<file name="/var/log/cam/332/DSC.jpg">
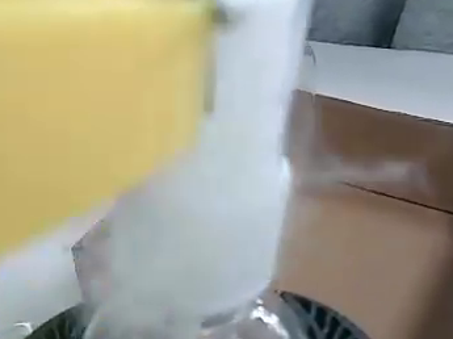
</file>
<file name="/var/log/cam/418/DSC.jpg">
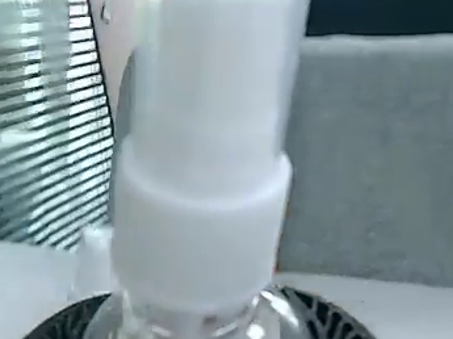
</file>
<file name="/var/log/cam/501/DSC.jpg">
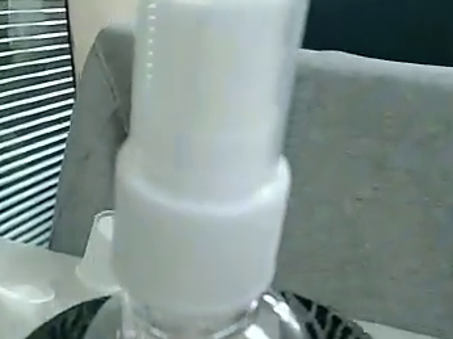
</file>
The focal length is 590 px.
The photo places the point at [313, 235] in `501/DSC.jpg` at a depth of 41.3 centimeters.
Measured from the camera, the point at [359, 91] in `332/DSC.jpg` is 42.5 centimeters away.
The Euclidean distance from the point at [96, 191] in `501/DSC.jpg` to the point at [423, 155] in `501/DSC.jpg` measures 26.4 centimeters.
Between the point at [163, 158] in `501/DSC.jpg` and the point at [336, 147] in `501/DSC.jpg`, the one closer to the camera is the point at [163, 158] in `501/DSC.jpg`.
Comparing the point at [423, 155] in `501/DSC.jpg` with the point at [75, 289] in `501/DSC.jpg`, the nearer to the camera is the point at [423, 155] in `501/DSC.jpg`.
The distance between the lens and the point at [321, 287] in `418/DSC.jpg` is 47.3 centimeters.
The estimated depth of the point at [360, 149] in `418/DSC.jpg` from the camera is 44.4 centimeters.
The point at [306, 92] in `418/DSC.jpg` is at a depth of 44.6 centimeters.
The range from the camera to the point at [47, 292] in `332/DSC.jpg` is 29.2 centimeters.
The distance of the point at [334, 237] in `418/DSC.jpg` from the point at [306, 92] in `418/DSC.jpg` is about 11.7 centimeters.
